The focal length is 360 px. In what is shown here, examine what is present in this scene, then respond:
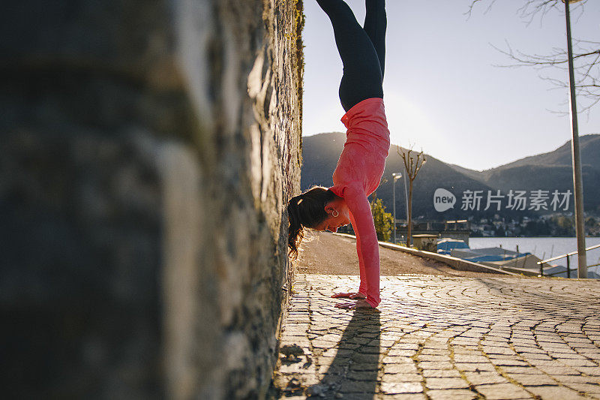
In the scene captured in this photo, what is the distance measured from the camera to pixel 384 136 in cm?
305

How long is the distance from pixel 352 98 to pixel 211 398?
9.40 ft

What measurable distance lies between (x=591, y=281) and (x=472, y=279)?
2.77m

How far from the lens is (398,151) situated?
19.6m

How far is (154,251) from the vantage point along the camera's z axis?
0.43m

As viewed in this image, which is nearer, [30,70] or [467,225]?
[30,70]

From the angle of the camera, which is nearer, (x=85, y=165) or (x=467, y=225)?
(x=85, y=165)

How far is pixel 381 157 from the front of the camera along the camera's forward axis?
3.04 meters

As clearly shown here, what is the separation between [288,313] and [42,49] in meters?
2.36

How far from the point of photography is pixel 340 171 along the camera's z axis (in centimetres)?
295

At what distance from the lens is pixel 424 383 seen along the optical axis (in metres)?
1.48

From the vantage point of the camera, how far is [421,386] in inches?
57.1

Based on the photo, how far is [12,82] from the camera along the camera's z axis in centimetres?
44

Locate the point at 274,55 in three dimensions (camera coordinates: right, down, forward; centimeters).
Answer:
(-11, -61, 150)

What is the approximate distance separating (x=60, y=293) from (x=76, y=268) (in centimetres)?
3

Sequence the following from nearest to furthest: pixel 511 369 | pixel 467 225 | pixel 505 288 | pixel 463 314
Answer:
pixel 511 369, pixel 463 314, pixel 505 288, pixel 467 225

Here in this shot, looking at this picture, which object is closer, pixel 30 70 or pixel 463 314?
pixel 30 70

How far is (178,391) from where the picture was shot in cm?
46

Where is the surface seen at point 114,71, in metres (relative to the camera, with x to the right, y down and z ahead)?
(-0.23, -0.16, 0.45)

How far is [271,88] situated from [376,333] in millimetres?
1579

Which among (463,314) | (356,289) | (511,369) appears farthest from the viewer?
(356,289)

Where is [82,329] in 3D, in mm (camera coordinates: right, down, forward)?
(-254, 152, 418)

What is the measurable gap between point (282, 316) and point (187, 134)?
1.69 metres
